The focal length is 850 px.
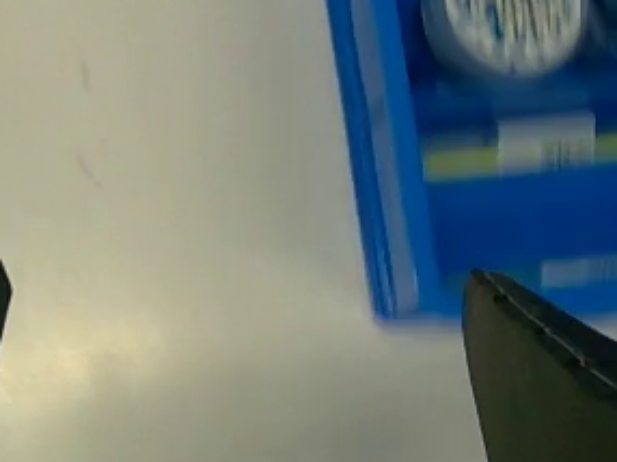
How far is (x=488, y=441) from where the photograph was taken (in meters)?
0.136

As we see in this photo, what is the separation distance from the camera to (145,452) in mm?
351

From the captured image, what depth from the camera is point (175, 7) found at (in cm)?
38.7

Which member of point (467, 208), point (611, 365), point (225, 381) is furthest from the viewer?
point (467, 208)

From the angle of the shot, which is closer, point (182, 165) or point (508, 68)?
point (508, 68)

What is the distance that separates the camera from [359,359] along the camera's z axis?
1.224 ft

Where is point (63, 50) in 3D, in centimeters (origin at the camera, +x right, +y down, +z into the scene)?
(-11.1, -8.2, 37.5)

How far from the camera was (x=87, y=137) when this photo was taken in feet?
1.213

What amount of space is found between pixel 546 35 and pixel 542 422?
0.253m

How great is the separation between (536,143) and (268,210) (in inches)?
4.99

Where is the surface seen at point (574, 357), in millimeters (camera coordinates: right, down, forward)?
(31, 15, 102)

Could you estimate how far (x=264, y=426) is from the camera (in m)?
0.361

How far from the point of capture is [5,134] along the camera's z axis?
36.4cm

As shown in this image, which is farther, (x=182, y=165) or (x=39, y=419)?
(x=182, y=165)

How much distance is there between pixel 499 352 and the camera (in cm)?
13.0

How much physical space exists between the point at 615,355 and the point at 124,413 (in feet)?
0.918

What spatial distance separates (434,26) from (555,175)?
0.106 m

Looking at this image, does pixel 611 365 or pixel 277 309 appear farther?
pixel 277 309

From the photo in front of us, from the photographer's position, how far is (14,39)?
372 millimetres

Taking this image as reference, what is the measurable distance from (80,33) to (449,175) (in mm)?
181

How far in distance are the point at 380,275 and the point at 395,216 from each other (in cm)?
5.2

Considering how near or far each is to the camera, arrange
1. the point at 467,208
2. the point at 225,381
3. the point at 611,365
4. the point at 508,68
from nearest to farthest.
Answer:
the point at 611,365
the point at 508,68
the point at 225,381
the point at 467,208

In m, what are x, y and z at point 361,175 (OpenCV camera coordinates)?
(0.023, -0.025, 0.376)
